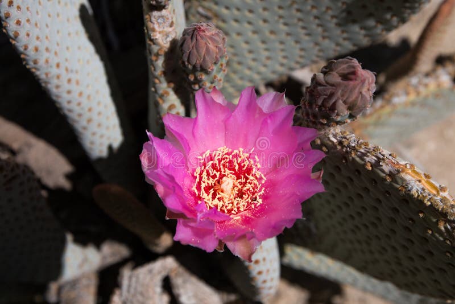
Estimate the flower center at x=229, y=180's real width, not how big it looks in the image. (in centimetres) 2.8 centimeters.
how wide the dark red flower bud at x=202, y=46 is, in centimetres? 2.0 centimeters.
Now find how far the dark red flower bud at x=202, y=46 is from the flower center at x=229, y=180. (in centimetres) 5.9 centimeters.
